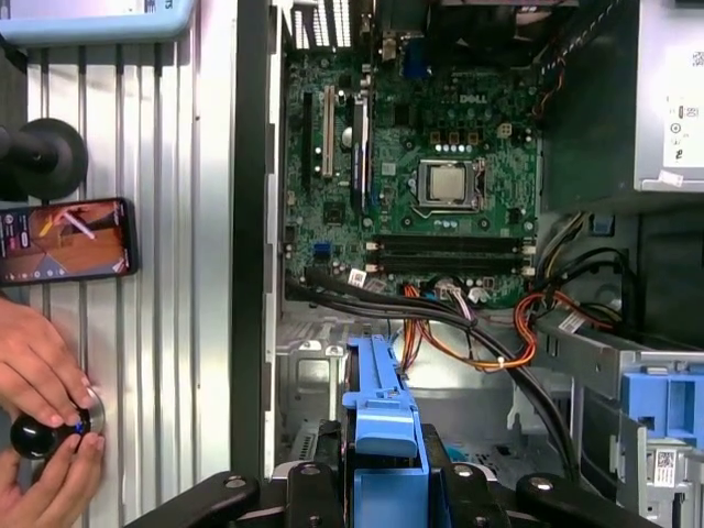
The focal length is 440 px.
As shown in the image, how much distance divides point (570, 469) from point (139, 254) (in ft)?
1.415

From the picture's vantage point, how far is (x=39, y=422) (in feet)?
1.326

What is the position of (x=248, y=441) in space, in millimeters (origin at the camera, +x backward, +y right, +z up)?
(-275, -66, -109)

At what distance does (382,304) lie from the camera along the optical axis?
14.05 inches

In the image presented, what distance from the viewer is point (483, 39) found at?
1.069ft

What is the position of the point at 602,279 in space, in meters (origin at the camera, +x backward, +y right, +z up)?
(-0.430, 0.249, -0.010)

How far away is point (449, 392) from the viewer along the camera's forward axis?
17.47 inches

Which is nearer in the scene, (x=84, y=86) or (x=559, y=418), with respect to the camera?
(x=559, y=418)

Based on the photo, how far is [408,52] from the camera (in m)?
0.399

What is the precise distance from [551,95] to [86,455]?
570 mm

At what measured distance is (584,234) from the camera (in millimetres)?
429

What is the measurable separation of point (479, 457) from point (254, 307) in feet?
0.962

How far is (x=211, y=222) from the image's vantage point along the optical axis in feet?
1.461

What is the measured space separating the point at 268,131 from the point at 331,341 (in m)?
0.154

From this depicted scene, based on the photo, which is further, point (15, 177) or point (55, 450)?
point (15, 177)

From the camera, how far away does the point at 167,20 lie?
40.1cm

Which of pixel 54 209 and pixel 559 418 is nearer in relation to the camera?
pixel 559 418

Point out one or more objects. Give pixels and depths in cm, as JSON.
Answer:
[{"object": "phone", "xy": [66, 238], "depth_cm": 43.4}, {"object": "black knob", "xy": [44, 157], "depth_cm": 42.1}]
